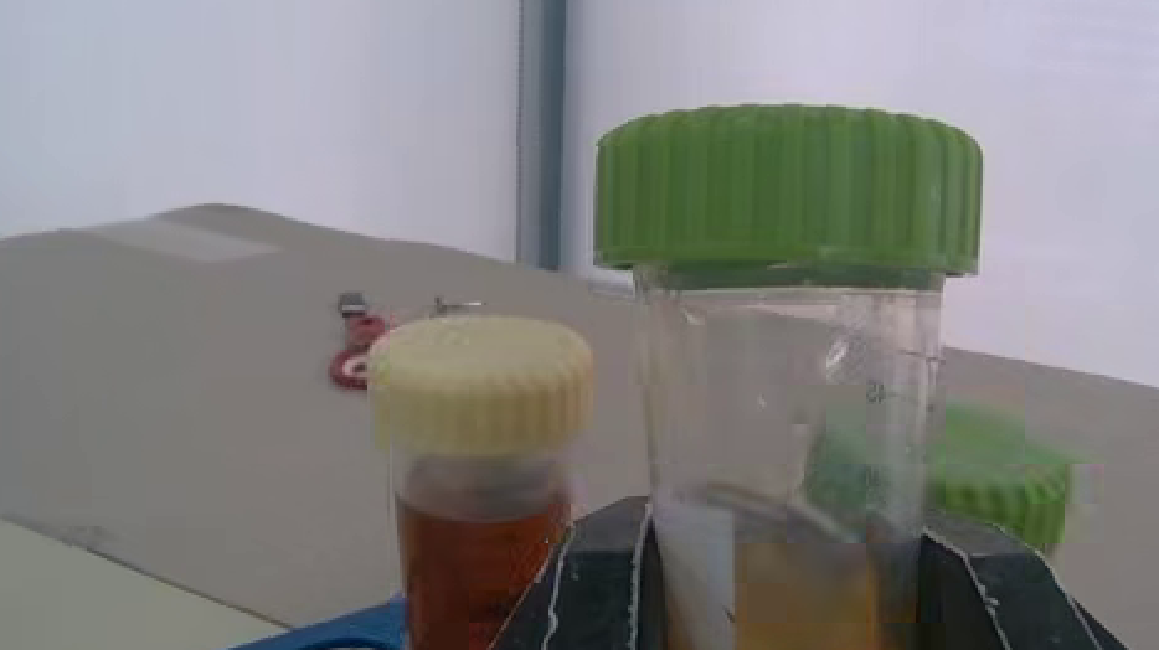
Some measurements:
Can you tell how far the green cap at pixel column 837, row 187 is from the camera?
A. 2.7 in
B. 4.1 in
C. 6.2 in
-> A. 2.7 in
